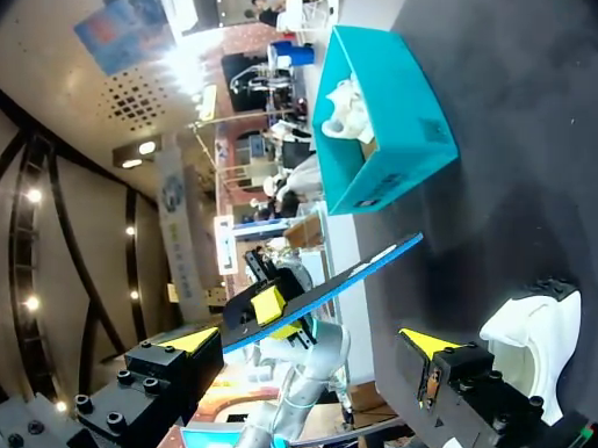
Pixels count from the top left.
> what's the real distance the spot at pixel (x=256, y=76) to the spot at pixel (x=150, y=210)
Around 4.74 metres, point to point.
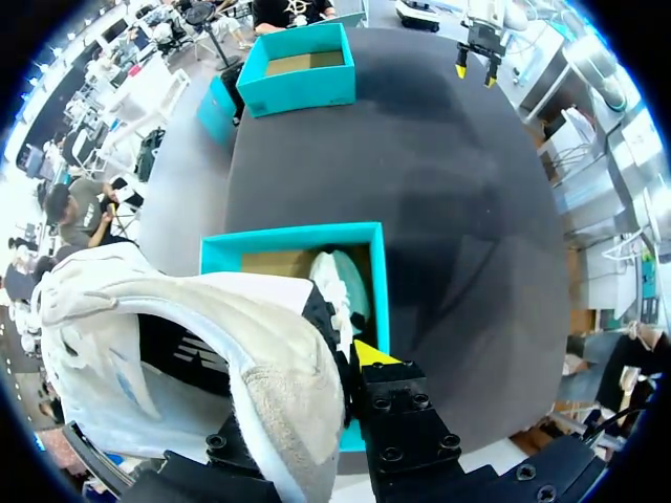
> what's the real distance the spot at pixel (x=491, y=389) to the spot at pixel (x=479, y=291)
Around 0.26 metres, point to point.
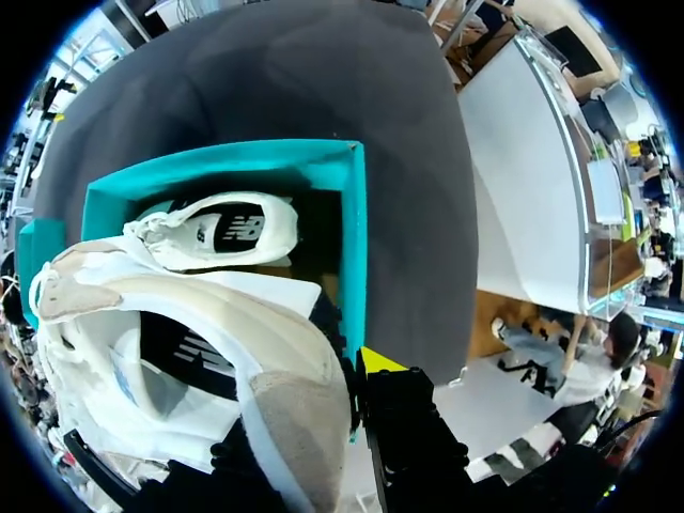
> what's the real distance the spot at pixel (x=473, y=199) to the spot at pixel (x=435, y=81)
Around 0.27 metres, point to point.
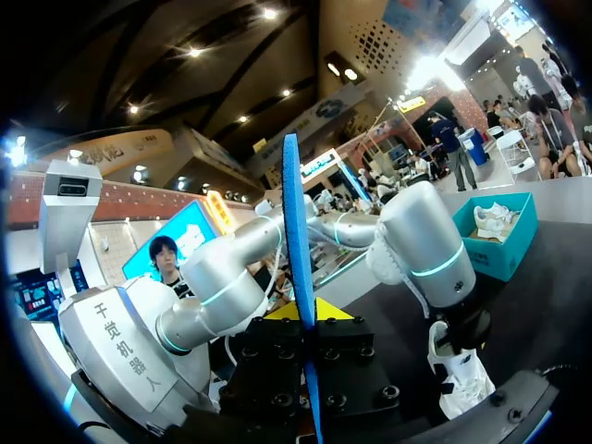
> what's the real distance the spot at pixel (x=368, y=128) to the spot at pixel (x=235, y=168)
Around 4.79 metres, point to point.
